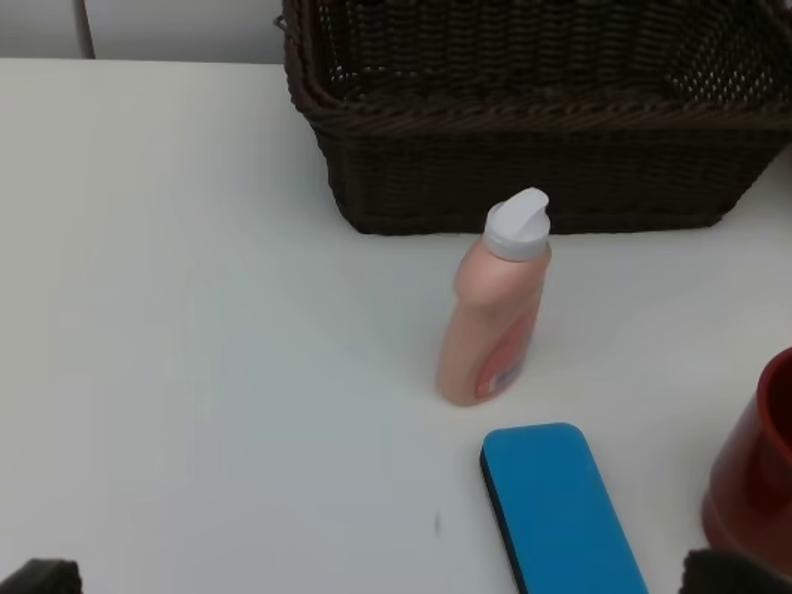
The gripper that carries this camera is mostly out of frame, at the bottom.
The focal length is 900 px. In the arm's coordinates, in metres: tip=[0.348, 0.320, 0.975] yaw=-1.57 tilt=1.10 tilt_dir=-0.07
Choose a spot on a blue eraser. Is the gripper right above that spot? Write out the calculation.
Blue eraser: at (569, 539)
Spot straight below the gripper: below the image
Gap right in the image: about 0.130 m
Gap up in the image: about 0.144 m
Image right, in the arm's axes = (cos(yaw), sin(yaw)) = (cos(-1.57), sin(-1.57)) = (0.001, -1.000)
Image up, in the arm's axes = (-sin(yaw), cos(yaw)) = (1.000, 0.001)
Move = gap right * image right + gap up * image up = 0.130 * (0.001, -1.000) + 0.144 * (1.000, 0.001) = (0.144, -0.130) m
Target = tip + move = (0.348, 0.320) + (0.144, -0.130) = (0.492, 0.190) m
Length of the move = sqrt(0.144^2 + (-0.130)^2) = 0.194 m
Lined up (within 0.02 m)? 0.194 >= 0.02, so no
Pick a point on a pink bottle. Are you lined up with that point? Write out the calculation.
Pink bottle: at (495, 306)
Spot straight below the gripper: below the image
Gap right in the image: about 0.089 m
Gap up in the image: about 0.227 m
Image right, in the arm's axes = (cos(yaw), sin(yaw)) = (cos(-1.57), sin(-1.57)) = (0.001, -1.000)
Image up, in the arm's axes = (-sin(yaw), cos(yaw)) = (1.000, 0.001)
Move = gap right * image right + gap up * image up = 0.089 * (0.001, -1.000) + 0.227 * (1.000, 0.001) = (0.227, -0.089) m
Target = tip + move = (0.348, 0.320) + (0.227, -0.089) = (0.575, 0.231) m
Length of the move = sqrt(0.227^2 + (-0.089)^2) = 0.244 m
Lined up (within 0.02 m)? 0.244 >= 0.02, so no
